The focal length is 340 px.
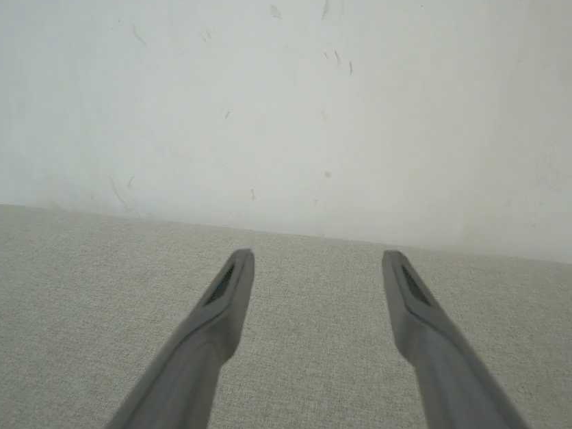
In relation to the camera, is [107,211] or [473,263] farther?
[107,211]

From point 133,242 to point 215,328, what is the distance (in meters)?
0.377

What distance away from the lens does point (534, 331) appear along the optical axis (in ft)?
0.900

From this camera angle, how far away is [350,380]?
0.237m

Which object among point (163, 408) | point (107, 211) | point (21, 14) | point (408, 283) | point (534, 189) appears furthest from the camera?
point (107, 211)

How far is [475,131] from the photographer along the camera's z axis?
0.415m

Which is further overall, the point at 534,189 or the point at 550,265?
the point at 534,189

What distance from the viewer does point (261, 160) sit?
1.718ft

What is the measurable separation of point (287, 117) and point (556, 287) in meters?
0.389

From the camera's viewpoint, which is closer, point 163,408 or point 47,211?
point 163,408

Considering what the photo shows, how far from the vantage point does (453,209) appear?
47.7 cm

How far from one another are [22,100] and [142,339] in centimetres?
53.8

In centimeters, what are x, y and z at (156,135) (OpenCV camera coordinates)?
(-20.4, -12.5, 55.3)

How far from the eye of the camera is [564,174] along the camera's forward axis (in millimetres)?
409

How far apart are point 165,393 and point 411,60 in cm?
43.6

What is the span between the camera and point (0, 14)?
1.711 feet

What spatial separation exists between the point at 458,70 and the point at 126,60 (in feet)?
1.488

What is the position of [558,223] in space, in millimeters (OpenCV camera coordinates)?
(389, 13, 442)

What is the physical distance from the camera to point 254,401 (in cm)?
22.6

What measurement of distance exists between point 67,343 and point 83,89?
427 mm

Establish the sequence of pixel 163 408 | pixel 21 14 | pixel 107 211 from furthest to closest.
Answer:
pixel 107 211
pixel 21 14
pixel 163 408

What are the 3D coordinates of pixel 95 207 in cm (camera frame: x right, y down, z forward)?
(-36.0, -1.3, 67.2)

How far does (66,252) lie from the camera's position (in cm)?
39.9
